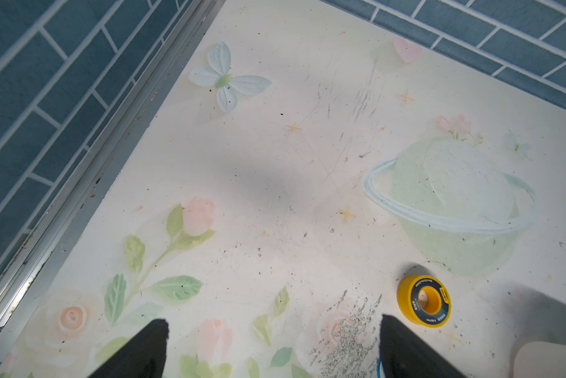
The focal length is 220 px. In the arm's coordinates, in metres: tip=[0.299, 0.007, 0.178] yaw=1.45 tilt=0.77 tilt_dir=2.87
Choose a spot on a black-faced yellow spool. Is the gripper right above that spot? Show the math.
Black-faced yellow spool: at (423, 299)
Going straight down, the gripper lands at: (252, 286)
Offset right in the picture ≈ 0.209 m
Offset up in the picture ≈ -0.016 m
Picture right, in the arm's axes = (cos(yaw), sin(yaw)) = (cos(1.45), sin(1.45)) = (0.121, 0.993)
Picture up, in the arm's axes = (-sin(yaw), cos(yaw)) = (-0.993, 0.121)
Move = offset right · picture right + offset up · picture up = 0.209 · (0.121, 0.993) + (-0.016) · (-0.993, 0.121) = (0.041, 0.206) m
Goal = tip + move = (0.299, 0.007) + (0.041, 0.206) = (0.340, 0.213) m
Length of the move = √(0.041² + 0.206²) = 0.210 m
Lined up (within 0.02 m)? 0.210 ≥ 0.02, so no
